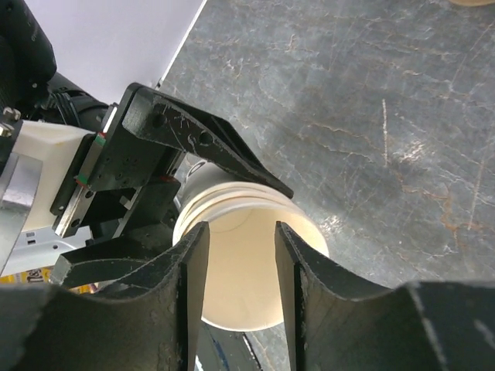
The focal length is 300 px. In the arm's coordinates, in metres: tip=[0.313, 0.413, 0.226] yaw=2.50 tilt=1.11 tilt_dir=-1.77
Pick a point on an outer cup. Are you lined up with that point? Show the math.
Outer cup: at (222, 208)
Going straight down, the gripper lands at: (378, 218)
Error right in the picture ≈ -0.016 m
Error up in the picture ≈ 0.010 m
Picture right, in the arm's axes = (cos(yaw), sin(yaw)) = (cos(2.50), sin(2.50)) = (-0.801, 0.598)
Picture up, in the arm's axes = (-sin(yaw), cos(yaw)) = (-0.598, -0.801)
Move = error right × picture right + error up × picture up = -0.016 × (-0.801, 0.598) + 0.010 × (-0.598, -0.801) = (0.007, -0.018) m
Goal = tip + move = (0.313, 0.413) + (0.007, -0.018) = (0.320, 0.395) m
Distance to move = √(0.007² + (-0.018)²) = 0.019 m
Lined up (within 0.02 m)? 0.019 < 0.02, so yes
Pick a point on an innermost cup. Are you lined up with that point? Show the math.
Innermost cup: at (243, 301)
Going straight down, the gripper lands at: (378, 218)
Error right in the picture ≈ -0.031 m
Error up in the picture ≈ -0.049 m
Picture right, in the arm's axes = (cos(yaw), sin(yaw)) = (cos(2.50), sin(2.50)) = (-0.801, 0.598)
Picture up, in the arm's axes = (-sin(yaw), cos(yaw)) = (-0.598, -0.801)
Move = error right × picture right + error up × picture up = -0.031 × (-0.801, 0.598) + (-0.049) × (-0.598, -0.801) = (0.054, 0.021) m
Goal = tip + move = (0.313, 0.413) + (0.054, 0.021) = (0.367, 0.434) m
Distance to move = √(0.054² + 0.021²) = 0.058 m
Lined up (within 0.02 m)? 0.058 ≥ 0.02, so no
